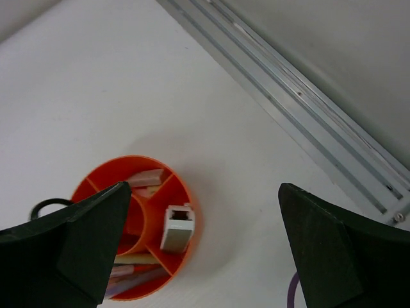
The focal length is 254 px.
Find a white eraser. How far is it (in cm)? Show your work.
Position in the image: (176, 227)
Edges: (164, 226), (194, 230)
Size in the image = √((194 − 164)² + (230 − 226)²) = 30 px
Actual size ≈ 2.9 cm
Depth = focal length × actual size ÷ size in the image = 254 × 2.9 ÷ 30 = 24.6 cm
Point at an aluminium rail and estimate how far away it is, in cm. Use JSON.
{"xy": [301, 96], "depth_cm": 40.3}
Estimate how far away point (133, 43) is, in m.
0.46
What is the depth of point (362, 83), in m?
0.36
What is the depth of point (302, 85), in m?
0.41
